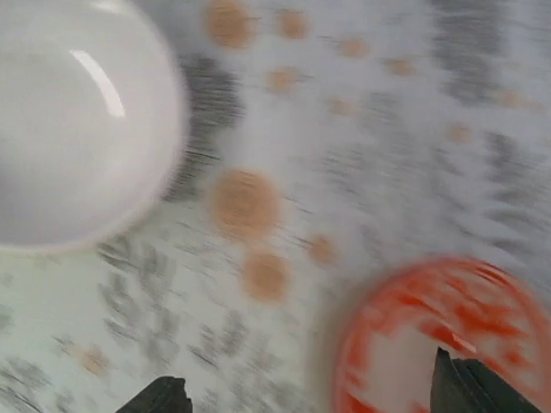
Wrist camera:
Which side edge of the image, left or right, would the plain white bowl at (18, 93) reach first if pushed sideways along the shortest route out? Left.
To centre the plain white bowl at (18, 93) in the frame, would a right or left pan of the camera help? Left.
